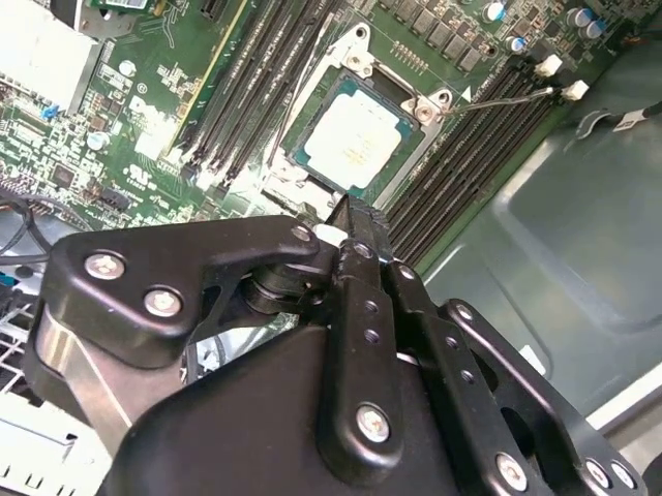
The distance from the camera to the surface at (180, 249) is 9cm.
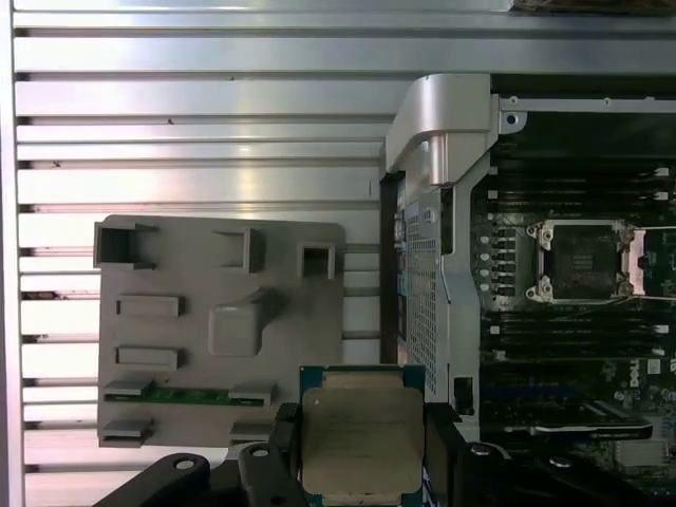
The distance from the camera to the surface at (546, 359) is 37cm.
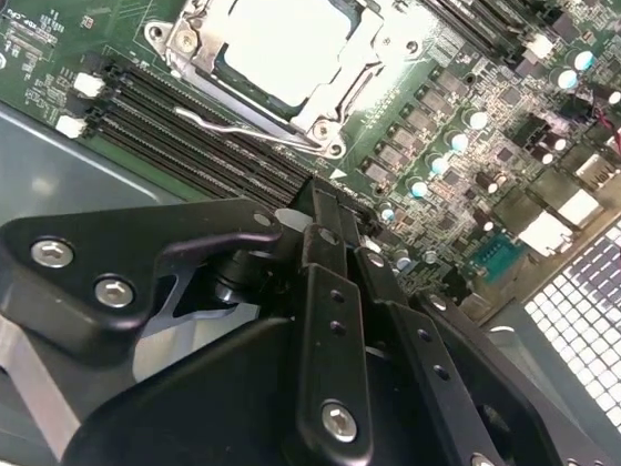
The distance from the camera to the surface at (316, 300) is 9cm.
